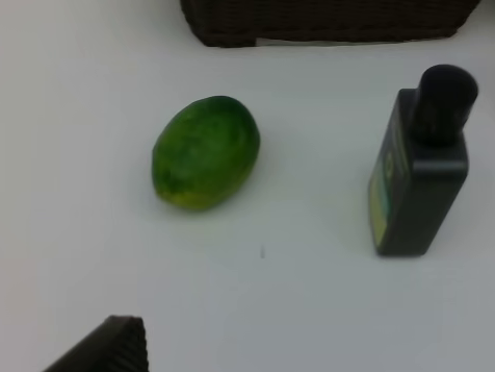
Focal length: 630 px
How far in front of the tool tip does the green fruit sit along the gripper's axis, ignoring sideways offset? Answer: 262 millimetres
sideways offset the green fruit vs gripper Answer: left: 66 millimetres
